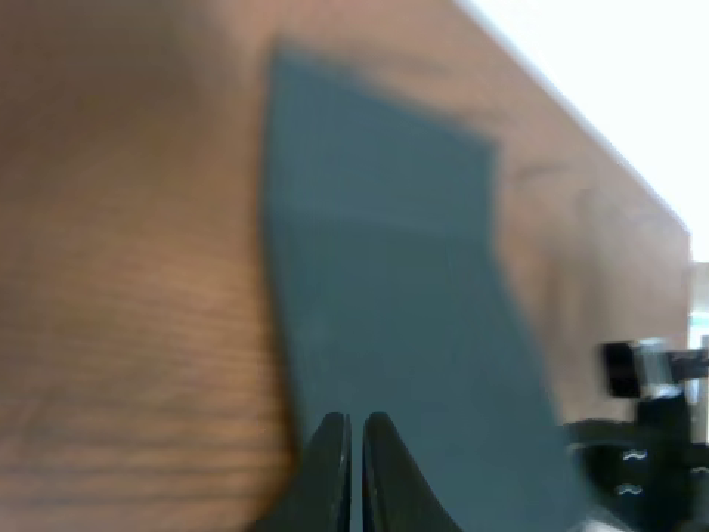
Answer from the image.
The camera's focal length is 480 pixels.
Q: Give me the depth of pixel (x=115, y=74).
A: Roughly 168mm.
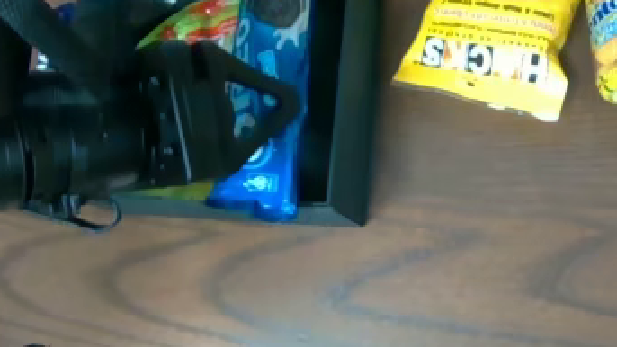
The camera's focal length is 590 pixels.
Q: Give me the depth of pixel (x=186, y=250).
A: Roughly 457mm.
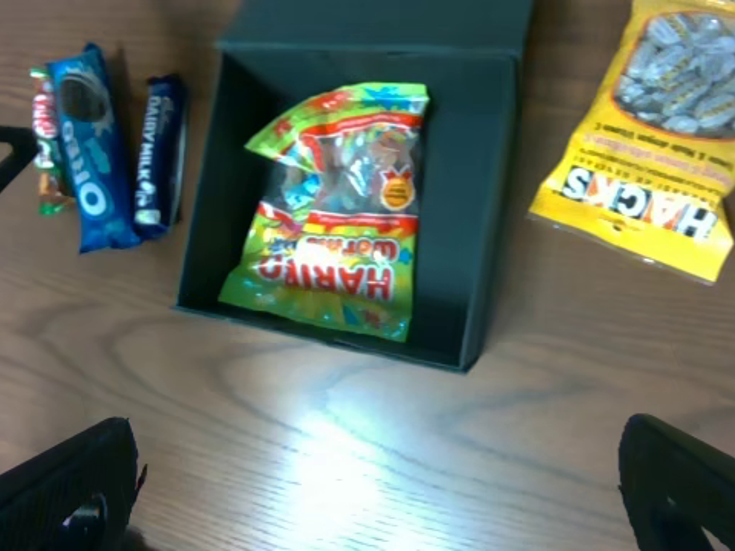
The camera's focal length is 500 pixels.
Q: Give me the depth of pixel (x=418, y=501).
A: Roughly 355mm.
